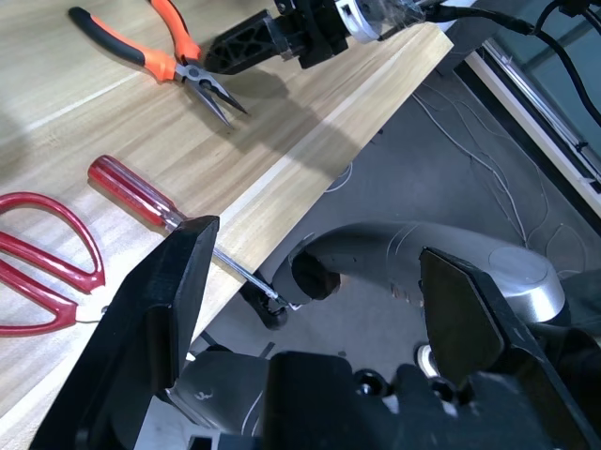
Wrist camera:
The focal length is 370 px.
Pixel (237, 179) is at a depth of 13.0 inches.
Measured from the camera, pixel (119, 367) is 2.6 inches away.
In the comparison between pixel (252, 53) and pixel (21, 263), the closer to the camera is pixel (21, 263).
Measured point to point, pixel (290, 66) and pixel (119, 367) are 15.8 inches apart.
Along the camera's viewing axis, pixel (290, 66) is 16.2 inches out.
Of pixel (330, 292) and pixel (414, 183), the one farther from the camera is pixel (414, 183).
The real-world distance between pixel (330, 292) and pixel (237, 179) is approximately 14.0 inches.
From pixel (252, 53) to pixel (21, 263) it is 8.6 inches.
